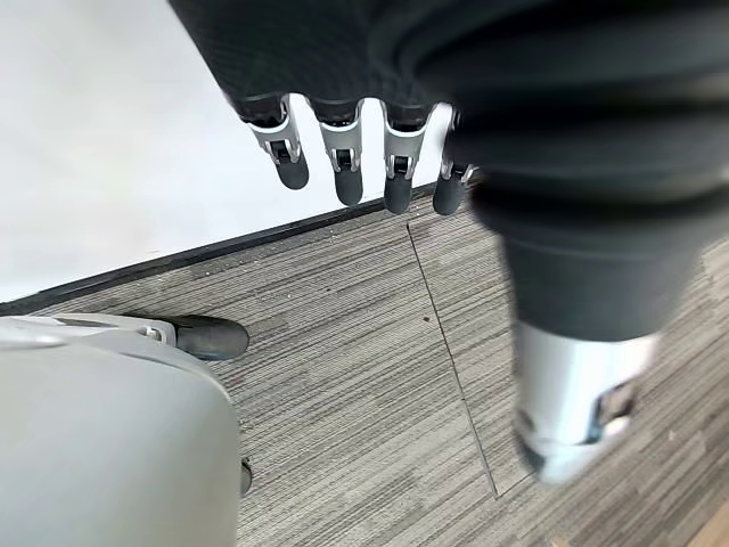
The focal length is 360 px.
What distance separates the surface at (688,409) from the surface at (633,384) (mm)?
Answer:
approximately 1334 mm
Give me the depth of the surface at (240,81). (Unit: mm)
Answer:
approximately 80 mm
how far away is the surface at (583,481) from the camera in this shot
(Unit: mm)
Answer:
approximately 863 mm
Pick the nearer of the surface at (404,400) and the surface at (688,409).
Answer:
the surface at (404,400)
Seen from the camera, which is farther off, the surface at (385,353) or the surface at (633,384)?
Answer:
the surface at (385,353)
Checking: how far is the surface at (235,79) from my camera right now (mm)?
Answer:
approximately 80 mm
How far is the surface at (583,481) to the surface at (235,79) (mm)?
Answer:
approximately 1070 mm
